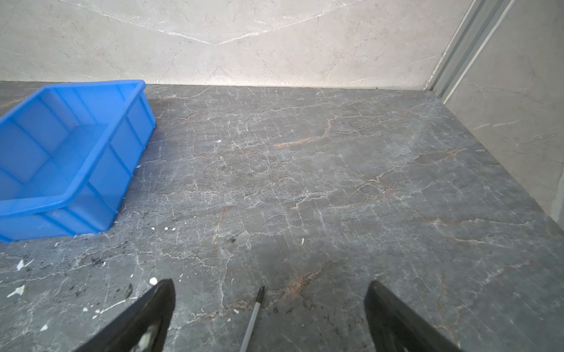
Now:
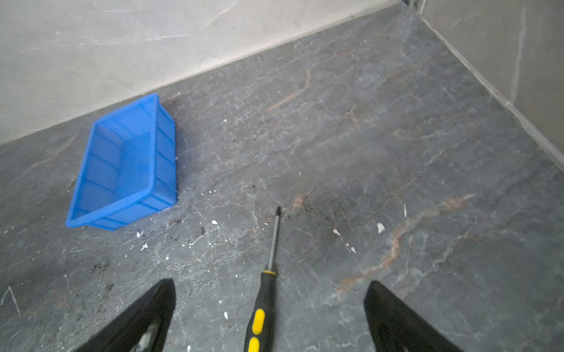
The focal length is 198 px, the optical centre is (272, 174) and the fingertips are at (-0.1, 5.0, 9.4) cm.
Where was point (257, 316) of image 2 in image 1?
out of view
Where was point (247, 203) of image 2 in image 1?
[215, 264]
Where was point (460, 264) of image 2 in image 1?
out of view
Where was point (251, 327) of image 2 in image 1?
out of view
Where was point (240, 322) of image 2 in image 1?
out of view
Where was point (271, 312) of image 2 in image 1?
out of view
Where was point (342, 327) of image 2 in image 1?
out of view
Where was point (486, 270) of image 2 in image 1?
out of view
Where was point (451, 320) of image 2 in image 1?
out of view
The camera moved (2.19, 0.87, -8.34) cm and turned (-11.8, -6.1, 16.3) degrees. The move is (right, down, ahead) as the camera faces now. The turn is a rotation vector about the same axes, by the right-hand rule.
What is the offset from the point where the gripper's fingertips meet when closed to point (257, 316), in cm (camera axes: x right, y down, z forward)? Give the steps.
Same point in image 1: out of view, so can't triangulate
Depth ≈ 19.5 cm
Right of the camera ≈ -1.4 cm
Down from the camera ≈ 13.1 cm
From the fingertips = (right, down, depth) - fingertips = (-1.4, 13.1, 19.5) - (-0.1, 5.0, 9.4) = (-1.3, 8.1, 10.1) cm
Between the fingers? no
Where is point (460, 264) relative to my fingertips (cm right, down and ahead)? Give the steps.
Same point in image 1: out of view, so can't triangulate
Depth ≈ 19.1 cm
Right of the camera ≈ 18.3 cm
Down from the camera ≈ 8.2 cm
From the fingertips = (right, down, depth) - fingertips = (18.3, 8.2, 19.1) - (-0.1, 5.0, 9.4) = (18.4, 3.2, 9.7) cm
Between the fingers? no
